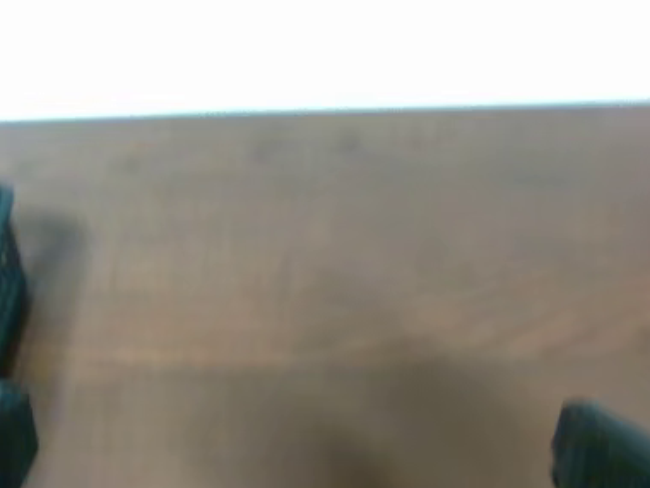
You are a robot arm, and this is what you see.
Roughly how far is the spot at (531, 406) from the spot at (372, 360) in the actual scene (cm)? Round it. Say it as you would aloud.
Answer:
ten centimetres
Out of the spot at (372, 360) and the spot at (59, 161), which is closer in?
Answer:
the spot at (372, 360)
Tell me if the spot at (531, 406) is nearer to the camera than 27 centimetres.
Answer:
no
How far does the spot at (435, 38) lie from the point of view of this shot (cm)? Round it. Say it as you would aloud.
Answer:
fifty-nine centimetres
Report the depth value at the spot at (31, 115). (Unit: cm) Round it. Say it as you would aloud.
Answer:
sixty centimetres
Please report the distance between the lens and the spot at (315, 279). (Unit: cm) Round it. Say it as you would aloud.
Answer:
forty-four centimetres
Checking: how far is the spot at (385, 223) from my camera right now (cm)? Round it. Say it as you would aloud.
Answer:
forty-nine centimetres
